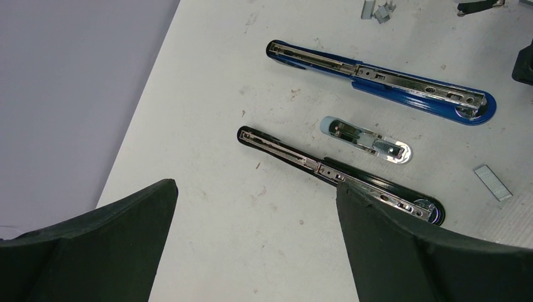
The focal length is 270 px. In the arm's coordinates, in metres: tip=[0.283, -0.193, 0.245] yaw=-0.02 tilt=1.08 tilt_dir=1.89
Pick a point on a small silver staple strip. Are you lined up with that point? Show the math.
Small silver staple strip: at (483, 172)
Spot straight below the gripper: (358, 183)
Gap right in the image ≈ 0.128 m
Gap up in the image ≈ 0.012 m
Image right, in the arm's axes = (cos(yaw), sin(yaw)) = (cos(-0.02), sin(-0.02)) = (1.000, -0.020)
Image up, in the arm's axes = (-sin(yaw), cos(yaw)) = (0.020, 1.000)
Move = gap right · image right + gap up · image up = 0.128 · (1.000, -0.020) + 0.012 · (0.020, 1.000) = (0.128, 0.009) m
Goal = tip + move = (0.283, -0.193) + (0.128, 0.009) = (0.411, -0.184) m
Distance to move = √(0.128² + 0.009²) = 0.128 m
Lined up (within 0.02 m)? 0.128 ≥ 0.02, so no
